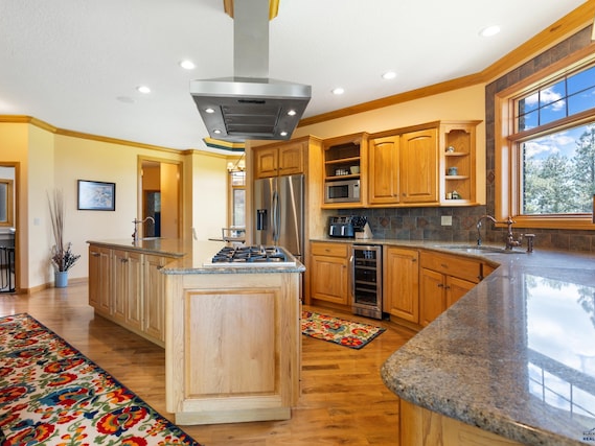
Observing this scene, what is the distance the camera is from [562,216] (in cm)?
270

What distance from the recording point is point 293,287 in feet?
5.80

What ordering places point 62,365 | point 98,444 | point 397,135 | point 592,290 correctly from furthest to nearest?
1. point 397,135
2. point 62,365
3. point 98,444
4. point 592,290

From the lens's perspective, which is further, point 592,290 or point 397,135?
point 397,135

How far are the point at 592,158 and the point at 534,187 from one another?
1.81ft

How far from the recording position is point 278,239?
4238mm

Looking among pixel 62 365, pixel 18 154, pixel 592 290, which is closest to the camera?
pixel 592 290

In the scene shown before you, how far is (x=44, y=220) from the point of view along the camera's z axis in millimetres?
4794

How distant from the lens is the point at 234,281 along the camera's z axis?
1715 mm

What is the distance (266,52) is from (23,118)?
441 centimetres

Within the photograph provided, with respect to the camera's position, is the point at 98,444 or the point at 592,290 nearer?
the point at 592,290

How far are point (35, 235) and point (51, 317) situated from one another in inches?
74.3

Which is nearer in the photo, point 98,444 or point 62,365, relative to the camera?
point 98,444

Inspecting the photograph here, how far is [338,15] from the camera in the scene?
2.38m

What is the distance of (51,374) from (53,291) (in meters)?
3.14

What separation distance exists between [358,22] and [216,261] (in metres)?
2.13

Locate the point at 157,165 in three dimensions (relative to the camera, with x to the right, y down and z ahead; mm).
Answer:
(-3809, -1556, 8360)

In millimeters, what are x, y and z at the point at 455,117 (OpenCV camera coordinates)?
(1739, -1167, 3578)

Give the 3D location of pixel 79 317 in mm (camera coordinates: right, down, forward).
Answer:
(-2492, 1078, 3483)

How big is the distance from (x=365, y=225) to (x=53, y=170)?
5049mm

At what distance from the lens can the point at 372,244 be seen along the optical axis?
349 cm

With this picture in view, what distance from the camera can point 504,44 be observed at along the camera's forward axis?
2.86 meters

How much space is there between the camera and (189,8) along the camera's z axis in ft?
7.36
